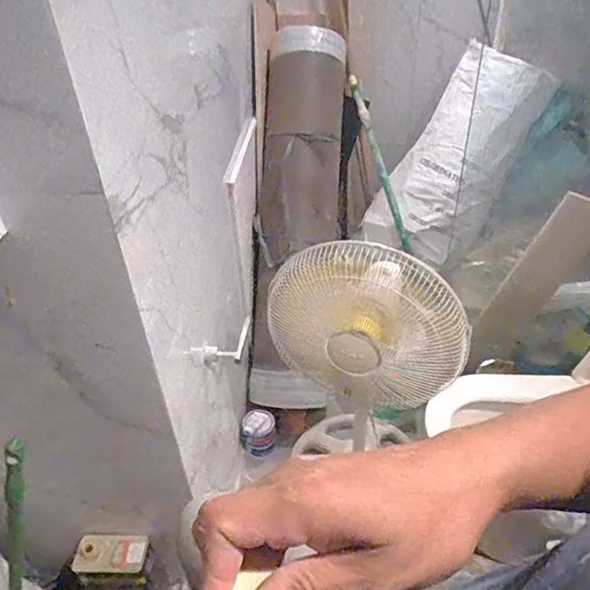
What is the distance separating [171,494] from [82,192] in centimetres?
82.1

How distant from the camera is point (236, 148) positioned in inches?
63.20

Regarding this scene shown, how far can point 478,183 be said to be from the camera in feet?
6.183

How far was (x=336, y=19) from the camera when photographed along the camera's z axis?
2053 millimetres

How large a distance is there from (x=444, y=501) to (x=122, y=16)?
163.5 centimetres

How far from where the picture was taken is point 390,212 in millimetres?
1922

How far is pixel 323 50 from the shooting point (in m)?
1.832

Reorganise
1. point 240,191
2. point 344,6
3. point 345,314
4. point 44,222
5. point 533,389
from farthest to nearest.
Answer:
point 344,6 → point 240,191 → point 533,389 → point 345,314 → point 44,222

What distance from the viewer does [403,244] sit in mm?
1935

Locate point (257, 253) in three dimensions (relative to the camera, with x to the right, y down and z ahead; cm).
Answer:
(-12.6, -14.1, 180.3)

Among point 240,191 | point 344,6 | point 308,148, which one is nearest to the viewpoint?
point 240,191

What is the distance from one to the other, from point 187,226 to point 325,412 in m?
0.930

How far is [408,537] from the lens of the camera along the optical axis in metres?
0.235

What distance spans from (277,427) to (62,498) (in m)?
0.713

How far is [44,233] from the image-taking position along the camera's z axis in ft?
2.504

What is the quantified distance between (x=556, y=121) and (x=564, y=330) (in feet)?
2.308

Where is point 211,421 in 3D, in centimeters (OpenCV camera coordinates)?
(-22.0, 33.5, 140.1)

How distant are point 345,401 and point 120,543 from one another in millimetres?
806

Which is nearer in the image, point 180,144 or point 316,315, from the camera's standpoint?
point 180,144

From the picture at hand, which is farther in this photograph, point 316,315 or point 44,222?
point 316,315

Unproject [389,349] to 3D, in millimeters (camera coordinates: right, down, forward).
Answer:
(197, 113, 1108)

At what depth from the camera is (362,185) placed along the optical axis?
220.3cm

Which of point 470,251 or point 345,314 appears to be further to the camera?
point 470,251
